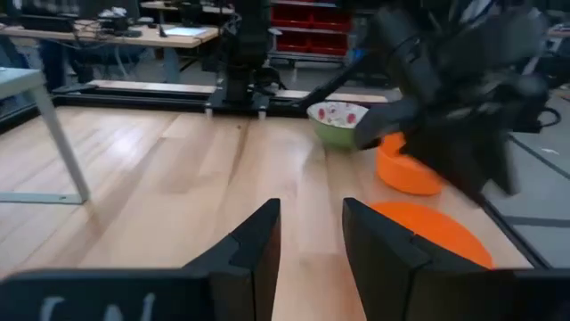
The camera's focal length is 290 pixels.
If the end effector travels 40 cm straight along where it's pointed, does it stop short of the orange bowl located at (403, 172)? No
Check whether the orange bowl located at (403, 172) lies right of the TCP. Yes
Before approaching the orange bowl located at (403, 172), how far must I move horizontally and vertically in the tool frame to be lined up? 14.1 cm to the right, then 8.4 cm down
